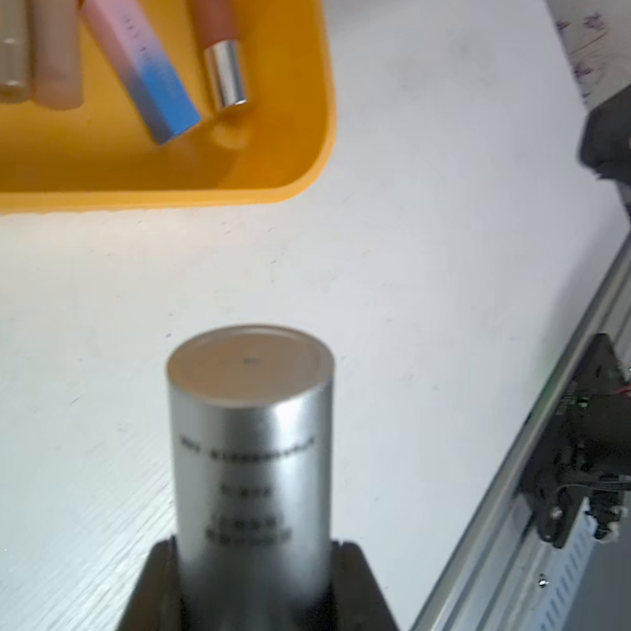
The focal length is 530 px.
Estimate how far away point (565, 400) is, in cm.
47.8
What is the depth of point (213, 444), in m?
0.062
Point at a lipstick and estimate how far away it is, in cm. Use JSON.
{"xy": [249, 456], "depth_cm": 6.1}
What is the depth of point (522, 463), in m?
0.433
